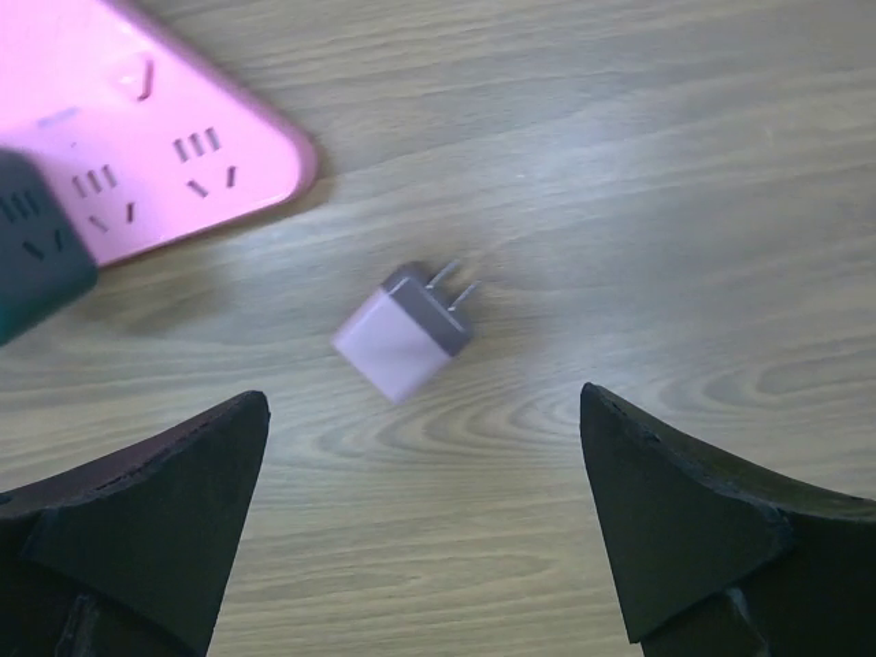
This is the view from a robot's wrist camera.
- Which half of the photo would you search to find the dark green cube plug, left or right?
- left
- Is the gripper's left side, from the camera's view, the side facing the dark green cube plug?
- yes
- If someone viewed this photo upside down, would the pink triangular power strip look higher than the dark green cube plug to them?
- no
- Turned upside down, would this picture show the pink triangular power strip on the gripper's right?
- yes
- Is a rightward sweep from the image centre the one that risks meeting the pink triangular power strip?
- no
- Measuring distance in pixels from the image's bottom edge, which of the dark green cube plug or the pink triangular power strip is farther?
- the pink triangular power strip
